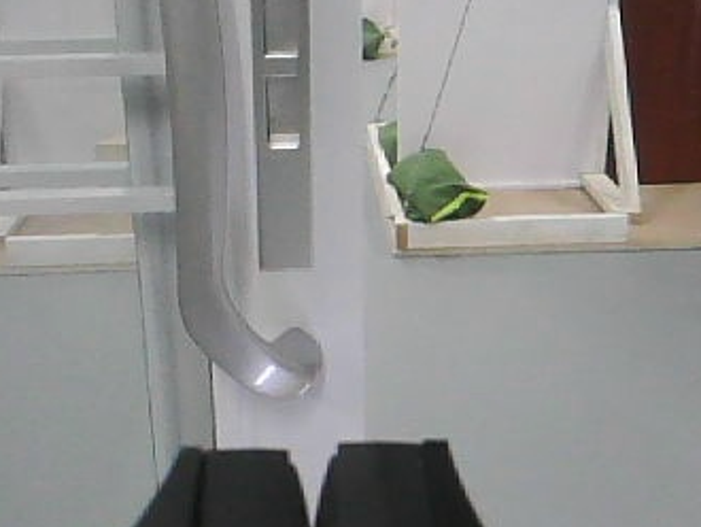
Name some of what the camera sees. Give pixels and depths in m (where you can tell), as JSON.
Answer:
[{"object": "green bag", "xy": [432, 183]}, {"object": "handle", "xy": [211, 173], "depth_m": 0.496}]

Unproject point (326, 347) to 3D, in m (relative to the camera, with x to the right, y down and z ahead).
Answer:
(-0.013, 0.045, 0.562)

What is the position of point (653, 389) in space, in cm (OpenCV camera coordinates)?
(57.1, 23.8, 200.6)

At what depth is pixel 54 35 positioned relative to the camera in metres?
0.522

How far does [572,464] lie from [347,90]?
1.390 metres

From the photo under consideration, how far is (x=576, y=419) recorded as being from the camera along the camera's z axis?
189.6 cm

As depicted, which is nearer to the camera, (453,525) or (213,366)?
(453,525)

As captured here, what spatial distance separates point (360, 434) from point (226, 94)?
0.613 ft

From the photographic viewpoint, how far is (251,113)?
0.525 metres

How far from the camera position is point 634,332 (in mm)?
2236

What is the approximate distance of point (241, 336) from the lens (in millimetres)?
493

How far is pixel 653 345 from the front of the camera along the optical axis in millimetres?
2184

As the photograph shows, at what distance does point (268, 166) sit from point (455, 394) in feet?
4.967

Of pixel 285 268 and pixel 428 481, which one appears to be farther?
pixel 285 268

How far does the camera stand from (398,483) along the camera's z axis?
0.336 feet

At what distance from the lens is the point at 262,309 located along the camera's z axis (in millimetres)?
563

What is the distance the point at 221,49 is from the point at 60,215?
0.143 m
